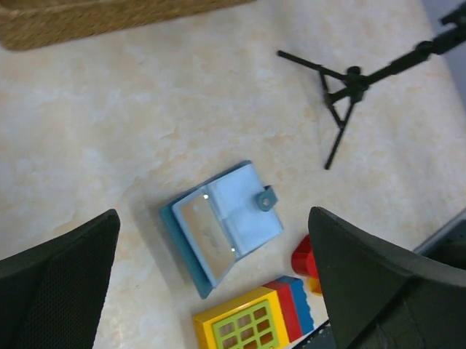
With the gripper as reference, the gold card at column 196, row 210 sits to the left.
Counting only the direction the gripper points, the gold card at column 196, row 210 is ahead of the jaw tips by 111 mm.
